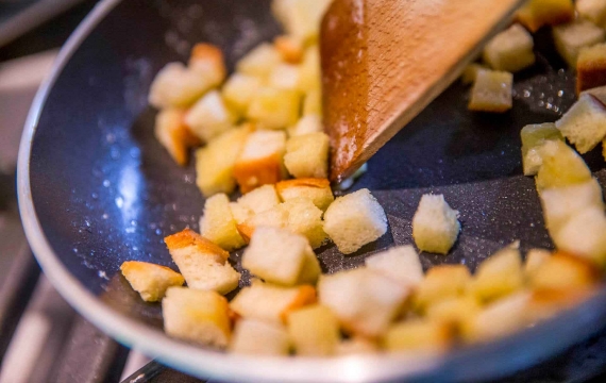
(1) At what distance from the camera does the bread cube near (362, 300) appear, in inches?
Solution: Looks like 6.1 in.
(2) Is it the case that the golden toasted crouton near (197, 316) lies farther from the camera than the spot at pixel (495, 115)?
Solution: no
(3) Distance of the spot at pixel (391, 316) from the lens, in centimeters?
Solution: Roughly 15.5 cm.
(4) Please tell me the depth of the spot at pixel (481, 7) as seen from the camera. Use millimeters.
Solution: It's roughly 163 mm from the lens.
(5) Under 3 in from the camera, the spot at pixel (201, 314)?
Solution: no
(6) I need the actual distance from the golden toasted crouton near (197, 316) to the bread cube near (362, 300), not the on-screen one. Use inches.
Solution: Somewhere around 1.5 in.
